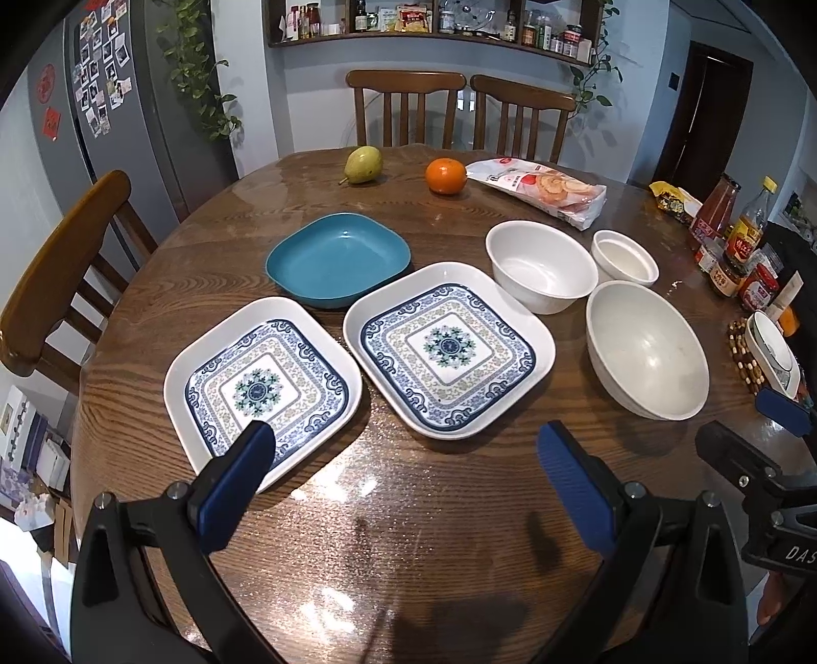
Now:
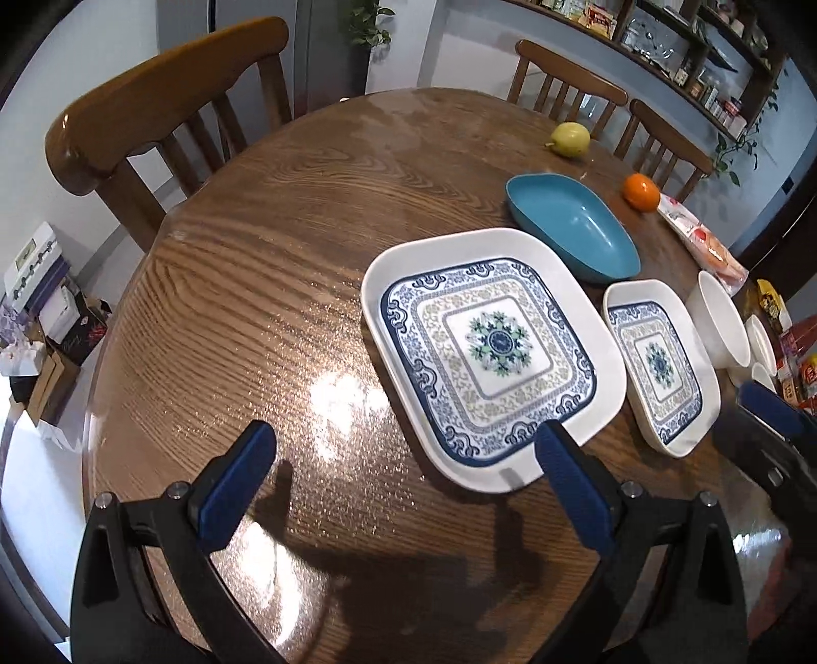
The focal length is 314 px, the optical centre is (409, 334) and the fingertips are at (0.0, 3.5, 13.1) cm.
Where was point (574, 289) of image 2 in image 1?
[314, 324]
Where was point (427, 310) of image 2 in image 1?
[209, 387]
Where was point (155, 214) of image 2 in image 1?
[75, 372]
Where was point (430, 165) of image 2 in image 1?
[228, 264]
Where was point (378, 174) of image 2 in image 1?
[190, 292]
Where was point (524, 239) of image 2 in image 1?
[272, 301]
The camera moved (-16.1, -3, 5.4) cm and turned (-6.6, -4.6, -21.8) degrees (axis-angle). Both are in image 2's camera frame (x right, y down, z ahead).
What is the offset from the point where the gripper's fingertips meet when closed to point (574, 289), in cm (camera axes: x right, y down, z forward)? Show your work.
Match in image 1: (314, 324)
Lens distortion: too large to triangulate
Depth by eye ≈ 19.8 cm
Right of the camera ≈ 11.6 cm
Down from the camera ≈ -3.2 cm
Offset = (right, down, depth) - fingertips = (11.6, -3.2, 19.8) - (0.0, 3.5, 13.1) = (11.6, -6.7, 6.7) cm
Between the fingers? no
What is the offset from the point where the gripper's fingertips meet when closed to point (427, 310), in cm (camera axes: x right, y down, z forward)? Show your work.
Match in image 1: (209, 387)
Lens distortion: too large to triangulate
Depth by eye ≈ 18.4 cm
Right of the camera = (x - centre x) * depth / focal length = (427 - 409) * 18.4 / 314 = 1.1 cm
Down from the camera = (y - centre y) * depth / focal length = (310 - 334) * 18.4 / 314 = -1.4 cm
Offset = (right, down, depth) - fingertips = (1.1, -1.4, 18.4) - (0.0, 3.5, 13.1) = (1.1, -4.9, 5.3) cm
Between the fingers? no
